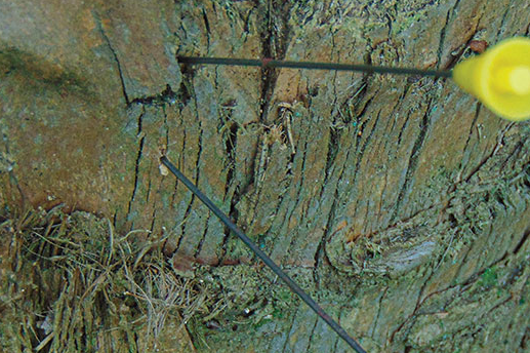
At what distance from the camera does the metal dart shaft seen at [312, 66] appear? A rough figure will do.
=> 30 centimetres
